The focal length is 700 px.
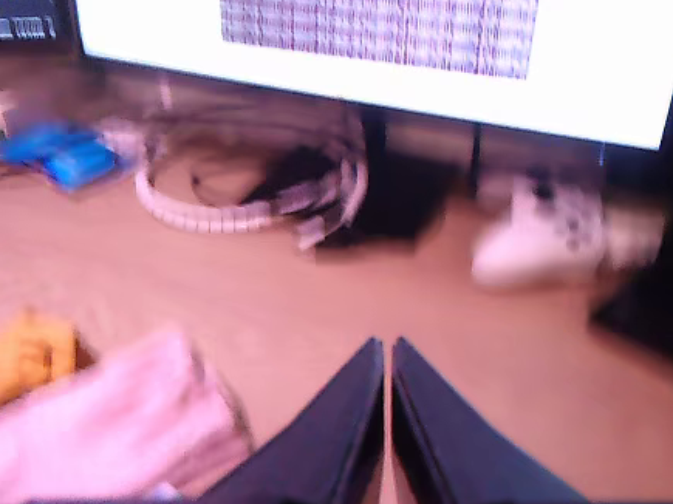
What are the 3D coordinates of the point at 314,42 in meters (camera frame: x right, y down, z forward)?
(-0.018, -0.175, 0.579)

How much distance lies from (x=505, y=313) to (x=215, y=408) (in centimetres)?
22.8

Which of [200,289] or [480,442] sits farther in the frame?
[200,289]

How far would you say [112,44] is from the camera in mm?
667

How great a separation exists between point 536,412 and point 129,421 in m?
0.25

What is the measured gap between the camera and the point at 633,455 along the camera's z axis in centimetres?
41.6

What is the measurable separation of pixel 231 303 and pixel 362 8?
0.834 ft

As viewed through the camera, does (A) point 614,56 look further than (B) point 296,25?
No

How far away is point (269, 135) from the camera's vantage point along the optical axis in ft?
2.56

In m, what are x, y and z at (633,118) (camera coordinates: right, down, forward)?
(0.221, -0.099, 0.506)

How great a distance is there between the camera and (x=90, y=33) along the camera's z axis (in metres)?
0.67

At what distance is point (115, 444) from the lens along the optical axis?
41.9cm

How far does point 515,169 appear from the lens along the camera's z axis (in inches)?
25.44

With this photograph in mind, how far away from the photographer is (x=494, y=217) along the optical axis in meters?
0.64

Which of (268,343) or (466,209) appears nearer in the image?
(268,343)

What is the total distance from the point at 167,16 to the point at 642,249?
455 mm

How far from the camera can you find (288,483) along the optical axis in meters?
0.08
